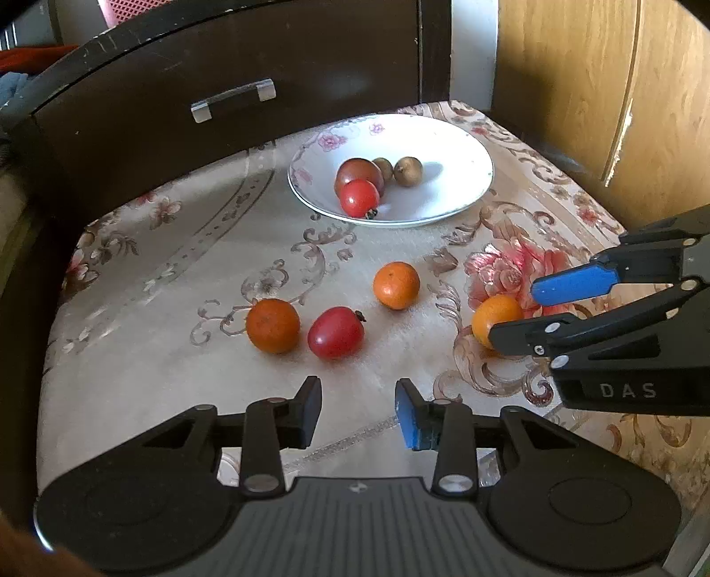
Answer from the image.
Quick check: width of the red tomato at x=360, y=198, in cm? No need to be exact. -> 3
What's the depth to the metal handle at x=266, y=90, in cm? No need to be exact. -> 28
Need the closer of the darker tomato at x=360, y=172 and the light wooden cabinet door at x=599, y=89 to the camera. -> darker tomato
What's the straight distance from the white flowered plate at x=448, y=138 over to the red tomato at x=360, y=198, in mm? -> 150
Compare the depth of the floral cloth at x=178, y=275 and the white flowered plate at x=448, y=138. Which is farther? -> white flowered plate
